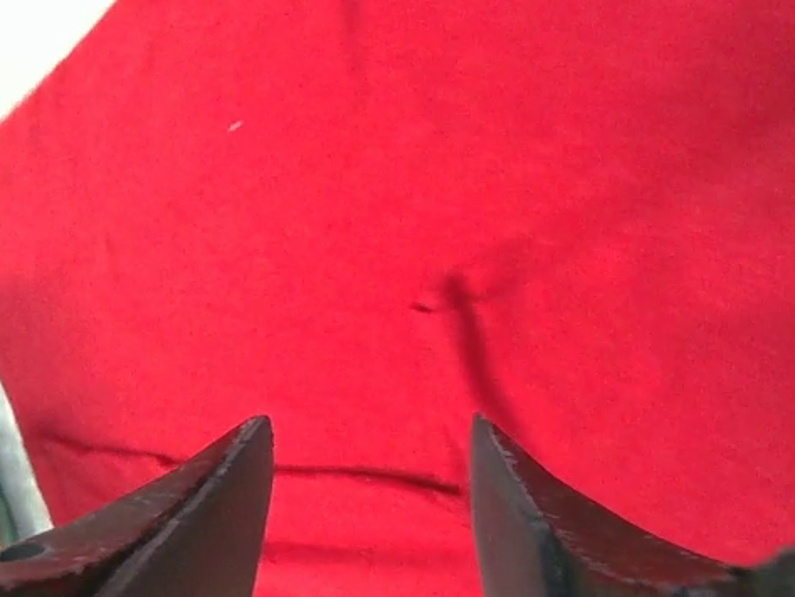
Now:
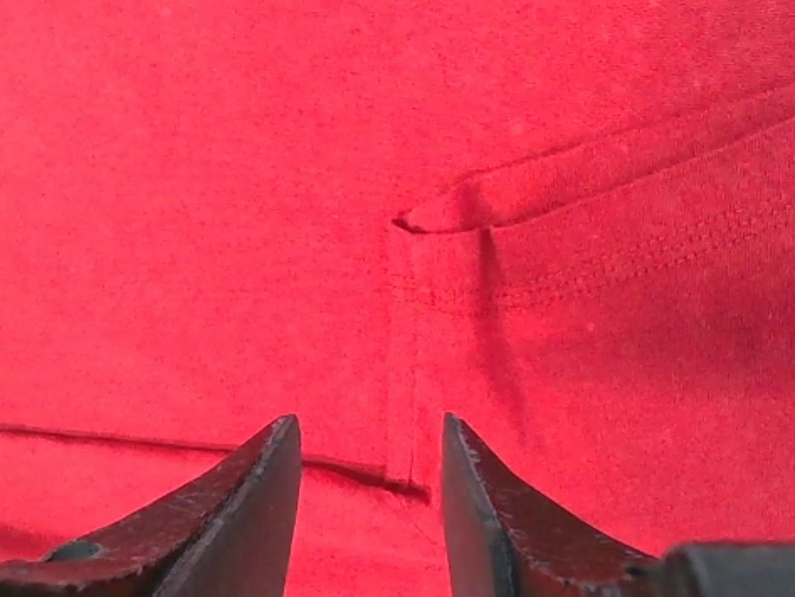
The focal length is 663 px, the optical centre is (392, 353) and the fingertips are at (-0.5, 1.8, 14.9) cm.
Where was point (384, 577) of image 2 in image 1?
[443, 564]
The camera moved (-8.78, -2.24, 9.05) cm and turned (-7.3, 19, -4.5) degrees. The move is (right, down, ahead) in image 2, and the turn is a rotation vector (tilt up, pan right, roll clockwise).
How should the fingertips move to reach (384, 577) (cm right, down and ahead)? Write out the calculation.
Match in image 1: (443, 564)
Lens distortion: small
With the camera's turn undone = (443, 564) rotated by (7.3, -19, 4.5) degrees = (207, 474)
Shift in x = 207 - 384 = -177 px
Pixels from centre = 207 - 392 = -185 px
Depth = (focal length * move right - pixels from centre * move ahead) / shift = (663 * (-8.78) - (-185) * 9.05) / (-177) = (-5821.14 - (-1674.25)) / (-177) = -4146.89 / (-177) = 23.4 cm
Right of the camera = (x - centre x) * depth / focal length = (384 - 392) * 23.4 / 663 = -0.3 cm
Down from the camera = (y - centre y) * depth / focal length = (577 - 353) * 23.4 / 663 = 7.9 cm
Offset = (right, down, depth) - fingertips = (-0.3, 7.9, 23.4) - (-0.5, 1.8, 14.9) = (0.2, 6.1, 8.5) cm
Between the fingers? no
